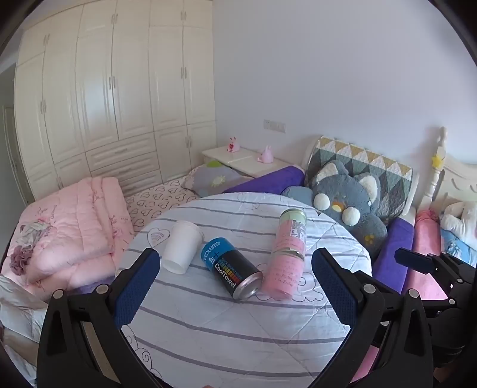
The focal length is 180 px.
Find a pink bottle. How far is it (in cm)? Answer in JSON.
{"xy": [287, 253], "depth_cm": 29.6}
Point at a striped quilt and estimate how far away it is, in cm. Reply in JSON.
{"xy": [223, 334], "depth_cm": 22.1}
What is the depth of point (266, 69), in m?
1.30
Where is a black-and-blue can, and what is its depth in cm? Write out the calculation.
Position in the image: (231, 271)
Opposite edges: (220, 280), (243, 255)
Span in the image = √((243 − 220)² + (280 − 255)²) = 34 px
Real span ≈ 5.6 cm
Distance from the camera = focal length × real span ÷ span in the image = 180 × 5.6 ÷ 34 = 29.6 cm
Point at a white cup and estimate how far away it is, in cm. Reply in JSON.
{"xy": [181, 246], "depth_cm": 32.5}
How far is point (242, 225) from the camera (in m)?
0.46
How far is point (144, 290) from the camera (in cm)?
8.0
